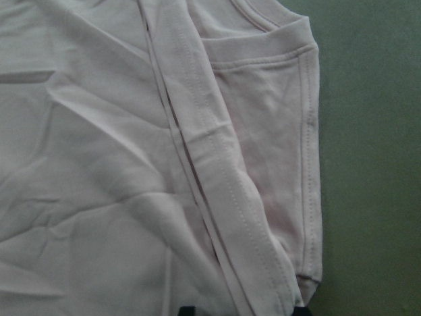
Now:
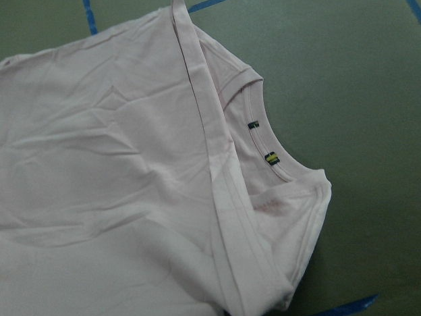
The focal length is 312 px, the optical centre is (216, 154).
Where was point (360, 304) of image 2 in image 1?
out of view
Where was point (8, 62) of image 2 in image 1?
out of view
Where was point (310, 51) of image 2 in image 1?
out of view
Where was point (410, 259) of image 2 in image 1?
out of view
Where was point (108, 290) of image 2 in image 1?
out of view
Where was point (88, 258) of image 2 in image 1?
out of view
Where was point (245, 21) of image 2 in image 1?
out of view
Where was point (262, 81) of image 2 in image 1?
out of view
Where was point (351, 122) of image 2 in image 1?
out of view
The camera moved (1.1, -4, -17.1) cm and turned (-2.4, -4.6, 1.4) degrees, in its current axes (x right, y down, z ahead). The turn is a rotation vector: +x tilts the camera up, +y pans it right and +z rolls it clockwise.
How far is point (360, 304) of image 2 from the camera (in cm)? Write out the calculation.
In image 1: out of view, so can't triangulate
Depth by eye ≈ 29.6 cm
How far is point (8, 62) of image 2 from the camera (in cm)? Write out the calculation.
In image 1: out of view, so can't triangulate
Depth by eye ≈ 42.3 cm
